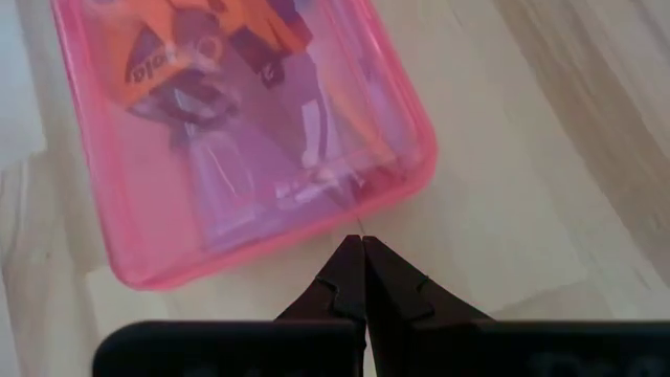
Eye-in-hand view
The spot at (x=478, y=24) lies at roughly 16.3 centimetres from the camera.
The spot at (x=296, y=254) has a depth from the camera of 16.1 centimetres.
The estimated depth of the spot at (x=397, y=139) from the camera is 16.2 centimetres.
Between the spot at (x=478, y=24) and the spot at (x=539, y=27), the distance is 2.7 centimetres.
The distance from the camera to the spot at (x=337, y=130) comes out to 16.8 centimetres.
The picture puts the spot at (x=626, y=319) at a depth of 13.3 centimetres.
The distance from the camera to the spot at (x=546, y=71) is 15.4 centimetres.
